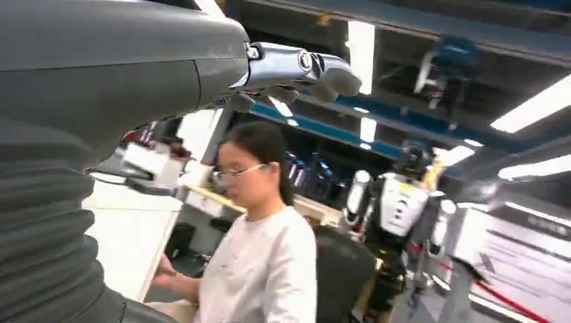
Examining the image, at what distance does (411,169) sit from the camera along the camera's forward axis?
2.141m

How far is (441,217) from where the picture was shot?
2071mm

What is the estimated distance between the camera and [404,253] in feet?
7.188
